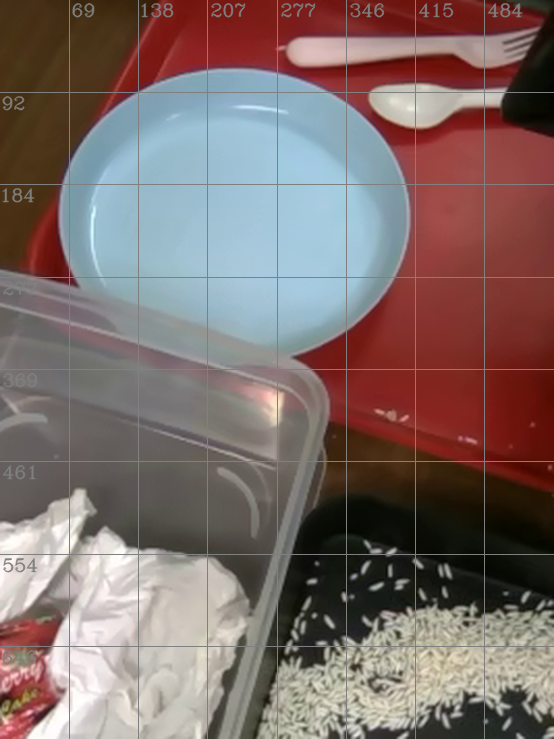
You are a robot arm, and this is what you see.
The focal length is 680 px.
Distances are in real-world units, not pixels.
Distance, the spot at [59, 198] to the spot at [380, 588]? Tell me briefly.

About 0.266 m.

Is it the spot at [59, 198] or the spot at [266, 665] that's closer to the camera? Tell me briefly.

The spot at [266, 665], I think.

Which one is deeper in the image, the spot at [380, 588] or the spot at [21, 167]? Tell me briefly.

The spot at [21, 167] is further.

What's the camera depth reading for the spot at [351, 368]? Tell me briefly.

The depth is 0.355 m.

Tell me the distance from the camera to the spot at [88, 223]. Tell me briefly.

It's 0.381 m away.

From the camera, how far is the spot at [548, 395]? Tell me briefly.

Looks like 0.350 m.

